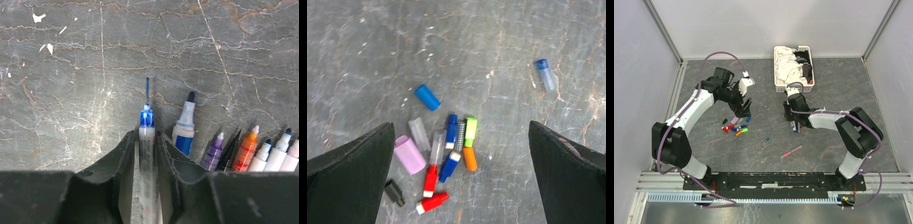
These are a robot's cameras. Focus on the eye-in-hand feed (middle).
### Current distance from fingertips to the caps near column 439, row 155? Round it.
About 6 in

